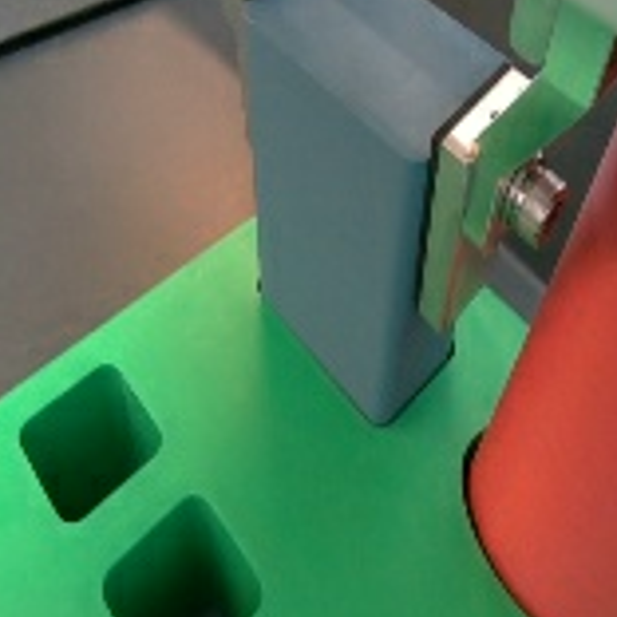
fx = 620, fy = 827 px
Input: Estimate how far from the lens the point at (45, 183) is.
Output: 27.2 centimeters
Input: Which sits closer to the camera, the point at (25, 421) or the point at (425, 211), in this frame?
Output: the point at (425, 211)
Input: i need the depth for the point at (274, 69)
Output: 12.7 centimeters
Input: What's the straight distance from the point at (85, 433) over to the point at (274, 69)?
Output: 9.5 centimeters
